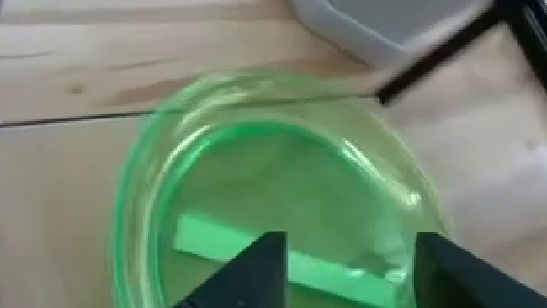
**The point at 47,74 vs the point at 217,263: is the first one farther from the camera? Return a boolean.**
True

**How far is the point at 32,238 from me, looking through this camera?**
157 mm.

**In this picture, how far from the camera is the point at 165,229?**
180 mm.

